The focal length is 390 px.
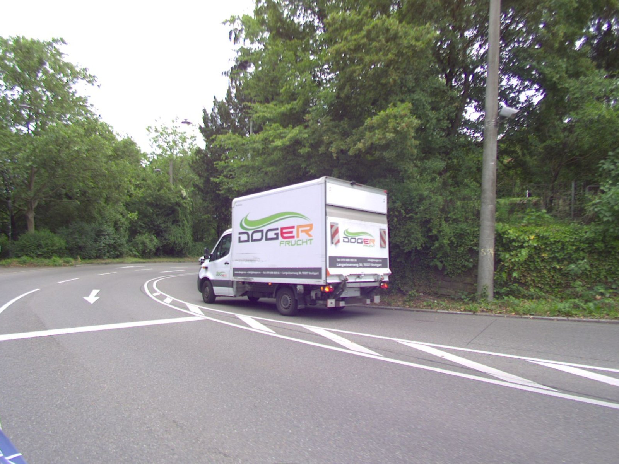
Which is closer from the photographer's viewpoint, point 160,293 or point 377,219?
point 377,219

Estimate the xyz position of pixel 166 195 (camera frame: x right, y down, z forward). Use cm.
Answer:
(-1621, -404, 4275)

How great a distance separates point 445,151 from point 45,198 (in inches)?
1217

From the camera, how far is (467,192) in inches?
460

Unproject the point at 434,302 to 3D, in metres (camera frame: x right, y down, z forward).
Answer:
(3.39, 1.85, 10.73)

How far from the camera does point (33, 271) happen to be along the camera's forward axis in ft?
80.5

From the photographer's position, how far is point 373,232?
828cm

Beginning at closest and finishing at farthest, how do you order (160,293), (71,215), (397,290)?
(397,290)
(160,293)
(71,215)

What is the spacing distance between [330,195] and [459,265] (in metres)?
4.64

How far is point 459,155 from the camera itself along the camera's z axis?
602 inches

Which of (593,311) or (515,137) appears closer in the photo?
(593,311)

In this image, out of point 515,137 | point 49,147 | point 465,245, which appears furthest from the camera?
point 49,147

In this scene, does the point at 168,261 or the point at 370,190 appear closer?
the point at 370,190

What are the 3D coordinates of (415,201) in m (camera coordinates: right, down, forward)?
(2.84, -0.80, 10.56)

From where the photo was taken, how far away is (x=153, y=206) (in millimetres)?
43755

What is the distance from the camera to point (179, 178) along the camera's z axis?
52652mm

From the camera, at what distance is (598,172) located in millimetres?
10785

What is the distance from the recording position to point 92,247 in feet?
101

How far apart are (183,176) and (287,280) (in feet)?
136

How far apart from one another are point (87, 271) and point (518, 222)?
28012 mm

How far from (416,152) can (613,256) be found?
4.91 m

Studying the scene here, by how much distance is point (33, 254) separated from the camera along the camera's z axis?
27073 mm

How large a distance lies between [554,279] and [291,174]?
8041mm
